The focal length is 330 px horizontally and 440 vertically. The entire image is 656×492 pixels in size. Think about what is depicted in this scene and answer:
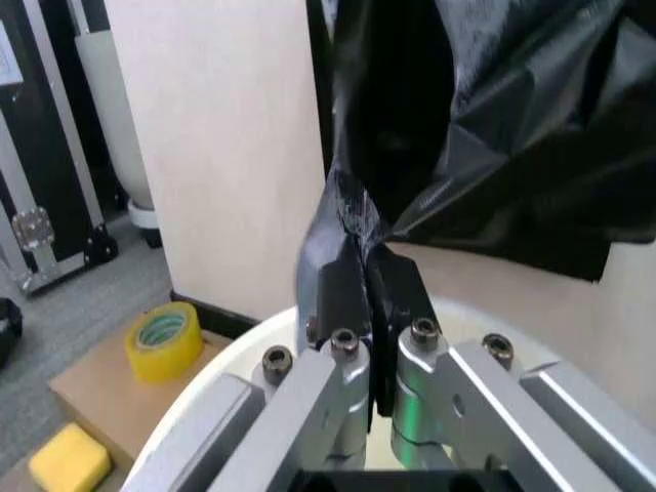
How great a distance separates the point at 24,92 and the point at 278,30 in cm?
81.6

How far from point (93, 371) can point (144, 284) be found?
1.201ft

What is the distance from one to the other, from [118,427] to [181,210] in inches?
12.13

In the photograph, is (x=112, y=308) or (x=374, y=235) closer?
(x=374, y=235)

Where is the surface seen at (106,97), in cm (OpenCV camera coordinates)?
(-61.3, -31.9, 93.5)

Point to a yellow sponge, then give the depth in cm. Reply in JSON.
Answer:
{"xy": [67, 458], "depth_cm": 49.2}

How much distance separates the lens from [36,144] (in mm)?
880

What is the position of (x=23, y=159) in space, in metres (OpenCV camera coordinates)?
(-0.782, -0.174, 0.863)

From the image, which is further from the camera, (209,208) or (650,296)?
(209,208)

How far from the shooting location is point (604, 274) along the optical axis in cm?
33.6

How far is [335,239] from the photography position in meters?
0.130

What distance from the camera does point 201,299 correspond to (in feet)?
2.358

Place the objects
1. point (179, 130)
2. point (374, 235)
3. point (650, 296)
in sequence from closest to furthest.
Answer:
point (374, 235) < point (650, 296) < point (179, 130)

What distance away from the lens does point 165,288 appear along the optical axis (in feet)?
2.952

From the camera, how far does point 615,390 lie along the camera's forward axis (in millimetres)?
361

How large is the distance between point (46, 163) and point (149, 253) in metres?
0.317

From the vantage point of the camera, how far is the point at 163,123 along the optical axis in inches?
24.03

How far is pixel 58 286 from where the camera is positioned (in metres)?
0.969
